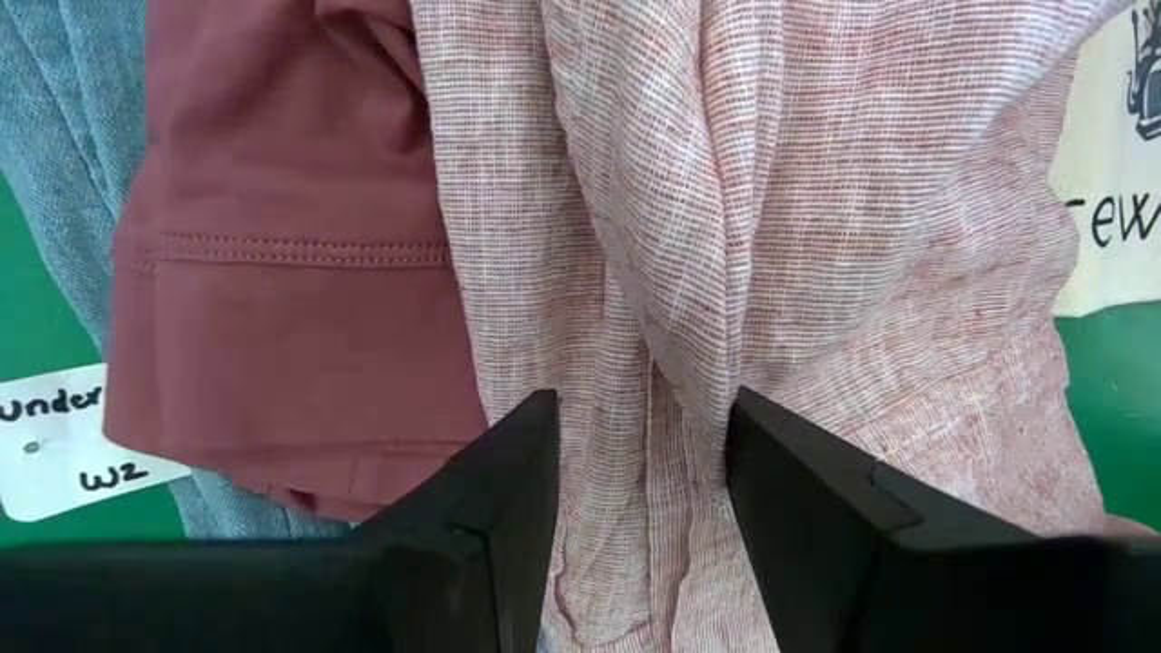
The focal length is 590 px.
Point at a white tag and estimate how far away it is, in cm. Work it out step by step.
Pixel: (53, 436)
Edge pixels: (59, 370), (99, 501)
Size in pixels = sqrt((99 - 59)^2 + (501 - 370)^2) = 137 px
Physical size: about 3.5 cm
Depth = focal length * physical size / size in pixels = 590 * 3.5 / 137 = 15.1 cm
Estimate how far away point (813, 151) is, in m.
0.11
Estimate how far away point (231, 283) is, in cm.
12.2
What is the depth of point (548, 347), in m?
0.12
